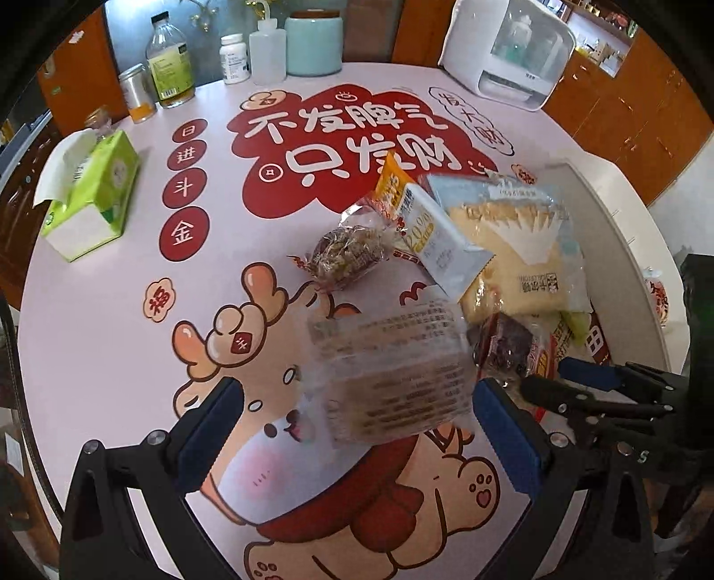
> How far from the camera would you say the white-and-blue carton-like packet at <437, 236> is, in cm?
I'd say 18.1 cm.
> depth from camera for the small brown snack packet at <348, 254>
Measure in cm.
Close to 18.8 cm.
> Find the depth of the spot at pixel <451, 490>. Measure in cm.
Around 15.8 cm.
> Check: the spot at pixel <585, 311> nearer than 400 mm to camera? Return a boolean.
true
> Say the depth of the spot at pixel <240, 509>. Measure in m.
Roughly 0.137 m from the viewpoint.
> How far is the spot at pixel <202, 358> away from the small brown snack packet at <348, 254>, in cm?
That's roughly 13.1 cm.
